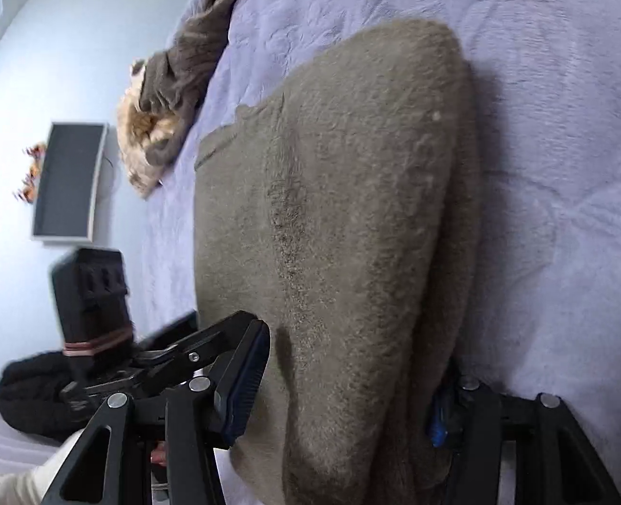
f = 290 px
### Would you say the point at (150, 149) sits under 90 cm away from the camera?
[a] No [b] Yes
b

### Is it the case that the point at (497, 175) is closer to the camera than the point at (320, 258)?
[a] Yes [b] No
a

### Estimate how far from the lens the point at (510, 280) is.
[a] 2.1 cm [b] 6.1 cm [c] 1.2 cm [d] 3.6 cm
b

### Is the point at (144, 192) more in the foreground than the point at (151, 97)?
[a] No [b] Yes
a

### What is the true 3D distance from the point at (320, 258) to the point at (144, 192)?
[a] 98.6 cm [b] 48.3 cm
a

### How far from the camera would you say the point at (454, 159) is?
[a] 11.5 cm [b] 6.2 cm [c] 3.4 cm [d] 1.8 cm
b

